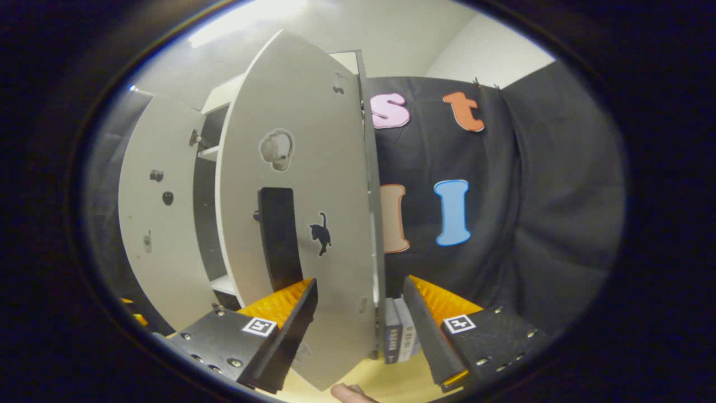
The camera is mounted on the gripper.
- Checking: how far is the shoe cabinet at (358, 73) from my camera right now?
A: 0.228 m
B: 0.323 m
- B: 0.323 m
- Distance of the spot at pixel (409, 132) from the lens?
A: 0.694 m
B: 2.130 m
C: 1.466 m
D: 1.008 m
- A: 0.694 m
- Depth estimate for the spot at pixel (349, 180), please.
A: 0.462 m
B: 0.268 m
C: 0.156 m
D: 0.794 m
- B: 0.268 m
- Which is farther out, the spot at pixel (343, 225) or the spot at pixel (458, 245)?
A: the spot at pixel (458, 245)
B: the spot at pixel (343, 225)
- A: the spot at pixel (458, 245)
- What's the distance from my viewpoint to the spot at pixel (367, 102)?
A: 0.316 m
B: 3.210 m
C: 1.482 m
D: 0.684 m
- A: 0.316 m
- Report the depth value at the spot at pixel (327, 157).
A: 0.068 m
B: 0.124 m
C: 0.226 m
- C: 0.226 m
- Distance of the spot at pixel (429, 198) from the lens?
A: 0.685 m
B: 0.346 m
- A: 0.685 m
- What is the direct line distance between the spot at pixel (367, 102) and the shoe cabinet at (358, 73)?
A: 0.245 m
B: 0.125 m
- B: 0.125 m
